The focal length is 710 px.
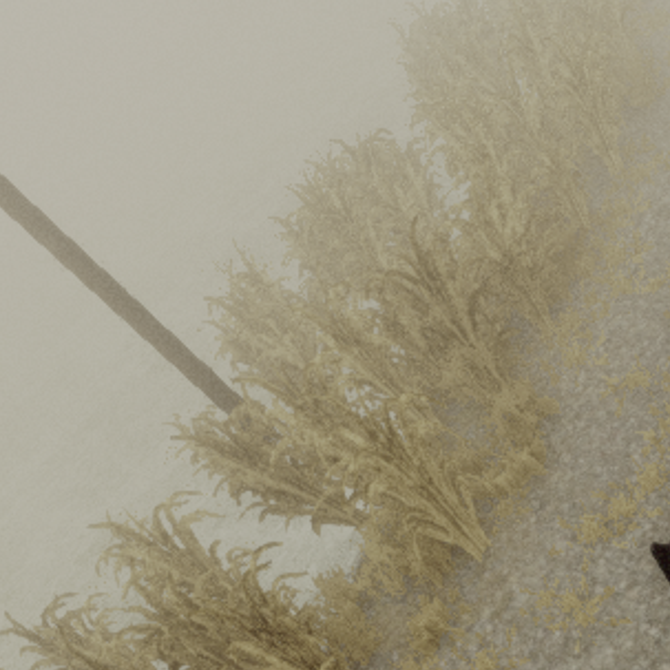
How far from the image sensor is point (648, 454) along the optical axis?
207 inches

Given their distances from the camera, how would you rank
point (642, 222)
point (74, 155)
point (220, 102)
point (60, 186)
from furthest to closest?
point (74, 155), point (60, 186), point (220, 102), point (642, 222)

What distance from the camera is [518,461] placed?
5.79 metres

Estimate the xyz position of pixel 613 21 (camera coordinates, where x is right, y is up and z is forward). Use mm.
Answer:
(4206, 4598, 10837)

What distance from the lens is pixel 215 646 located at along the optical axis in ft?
18.6

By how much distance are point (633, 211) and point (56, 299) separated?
2420 centimetres

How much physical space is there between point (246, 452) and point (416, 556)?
2.57m

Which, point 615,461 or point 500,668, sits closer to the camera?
point 500,668

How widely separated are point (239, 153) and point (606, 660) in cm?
2521

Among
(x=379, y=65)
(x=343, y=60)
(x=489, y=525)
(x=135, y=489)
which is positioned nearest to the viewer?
(x=489, y=525)

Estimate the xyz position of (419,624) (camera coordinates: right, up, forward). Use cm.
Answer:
(64, -221, 509)

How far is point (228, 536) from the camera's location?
352 inches

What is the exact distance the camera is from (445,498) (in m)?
5.33

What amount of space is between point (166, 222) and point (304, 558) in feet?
66.1

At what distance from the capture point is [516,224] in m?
7.35

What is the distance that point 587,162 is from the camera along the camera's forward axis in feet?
31.9

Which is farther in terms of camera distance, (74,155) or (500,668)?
(74,155)

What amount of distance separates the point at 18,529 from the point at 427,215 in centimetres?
935

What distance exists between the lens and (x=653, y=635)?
4.11m

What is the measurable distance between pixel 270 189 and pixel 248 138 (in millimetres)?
8946

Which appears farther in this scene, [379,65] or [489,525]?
[379,65]
